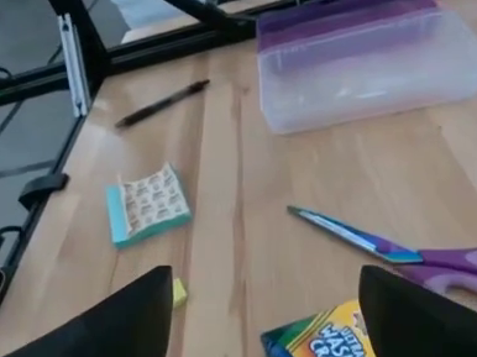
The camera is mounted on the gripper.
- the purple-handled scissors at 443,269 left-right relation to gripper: right
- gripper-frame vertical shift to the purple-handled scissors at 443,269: down 73 mm
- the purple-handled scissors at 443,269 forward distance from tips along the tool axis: 138 mm
